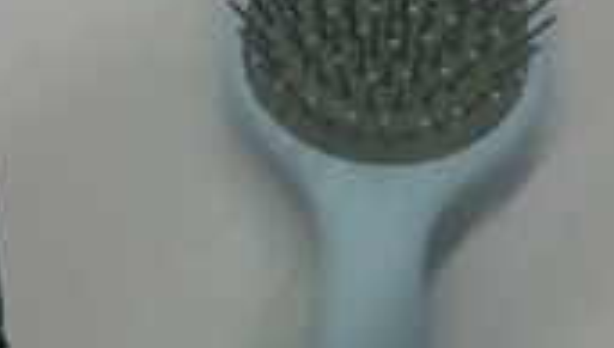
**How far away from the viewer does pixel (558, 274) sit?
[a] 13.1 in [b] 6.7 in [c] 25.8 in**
b

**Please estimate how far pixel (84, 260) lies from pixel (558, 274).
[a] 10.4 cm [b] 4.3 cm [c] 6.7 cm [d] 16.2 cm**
a

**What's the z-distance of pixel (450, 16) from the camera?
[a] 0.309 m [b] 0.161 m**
b

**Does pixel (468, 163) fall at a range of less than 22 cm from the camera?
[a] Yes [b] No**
a

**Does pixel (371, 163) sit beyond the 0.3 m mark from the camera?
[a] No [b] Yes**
a

